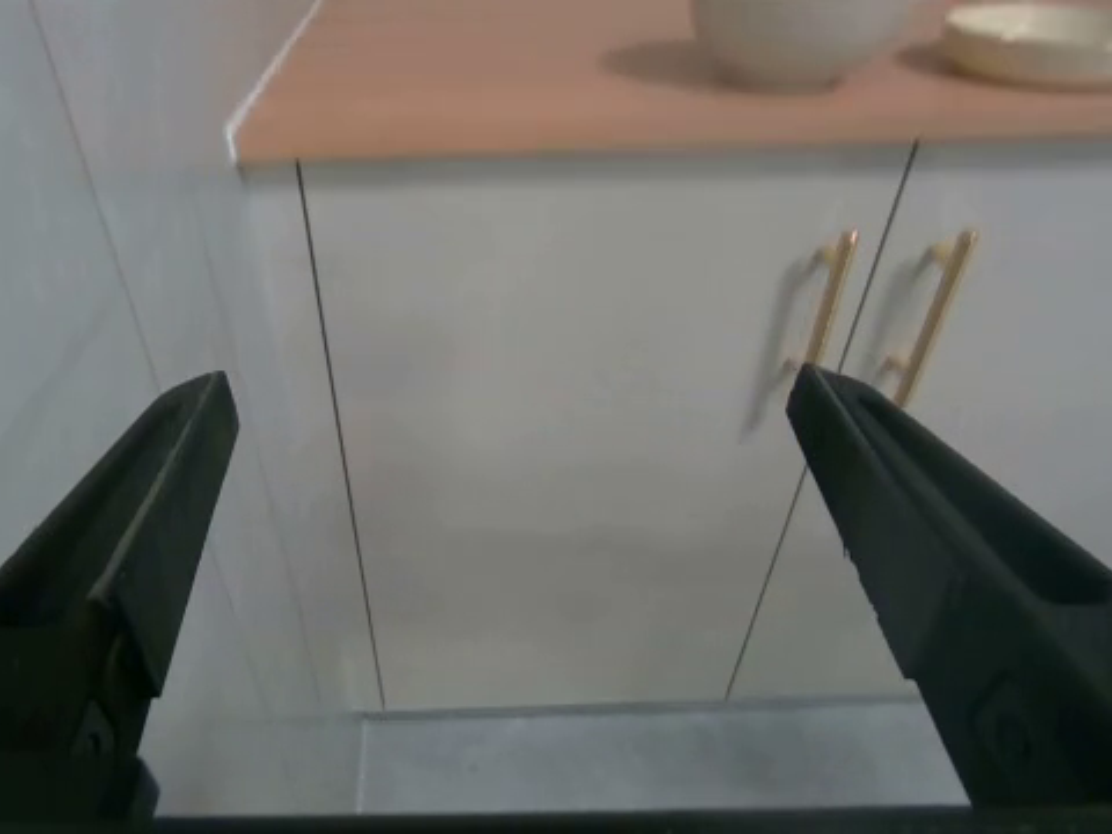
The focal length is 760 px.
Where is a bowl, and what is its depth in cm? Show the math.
Pixel: (800, 35)
Edge pixels: (698, 46), (895, 46)
Span in the image = 895 - 698 = 197 px
Physical span: about 11.6 cm
Depth = focal length * physical span / span in the image = 760 * 11.6 / 197 = 44.8 cm
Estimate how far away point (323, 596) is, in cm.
67.8
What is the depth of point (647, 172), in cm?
46.6
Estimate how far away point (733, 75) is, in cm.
49.8
